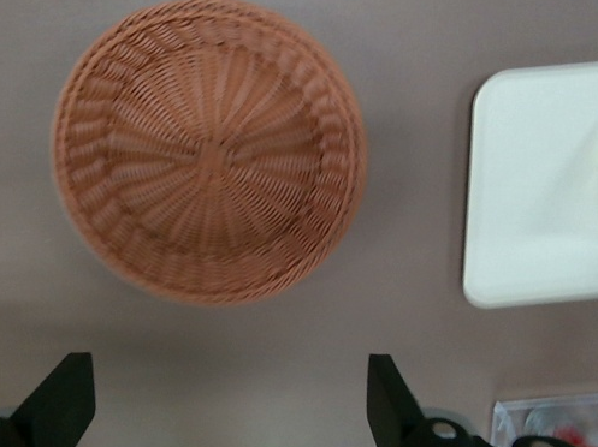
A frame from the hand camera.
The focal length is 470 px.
Q: Where in the image do you see the basket, and how far from the camera (in m)?
A: <209, 149>, 0.474m
